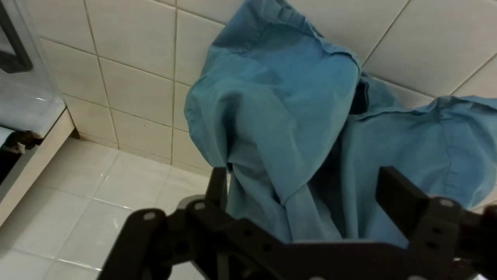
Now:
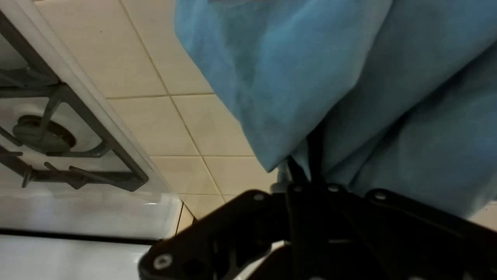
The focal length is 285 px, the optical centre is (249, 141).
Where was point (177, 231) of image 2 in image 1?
[51, 131]
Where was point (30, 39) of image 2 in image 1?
out of view
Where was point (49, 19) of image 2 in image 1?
out of view
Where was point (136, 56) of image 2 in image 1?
out of view
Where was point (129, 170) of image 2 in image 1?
[13, 52]
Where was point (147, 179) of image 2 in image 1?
[31, 67]
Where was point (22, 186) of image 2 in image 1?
out of view
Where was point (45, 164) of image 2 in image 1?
out of view
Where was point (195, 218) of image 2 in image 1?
[75, 128]
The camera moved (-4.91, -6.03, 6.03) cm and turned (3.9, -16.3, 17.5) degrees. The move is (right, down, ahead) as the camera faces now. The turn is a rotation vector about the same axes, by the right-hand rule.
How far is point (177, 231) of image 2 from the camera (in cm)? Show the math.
Match in image 1: (51, 131)
Lens distortion: small
Corrected for the turn = (51, 131) rotated by (-3.9, 16.3, -17.5) degrees = (160, 191)
Disparity in y = 191 − 231 = -40 px
Pixels from centre = 191 − 141 = 50 px
Depth = (focal length × move down − pixels from centre × move ahead) / disparity = (285 × (-6.03) − 50 × 6.03) / (-40) = (-1718.55 − 301.5) / (-40) = -2020.05 / (-40) = 50.5 cm
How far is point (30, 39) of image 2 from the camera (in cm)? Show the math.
Match in image 1: out of view, so can't triangulate
Estimated depth ≈ 28.2 cm
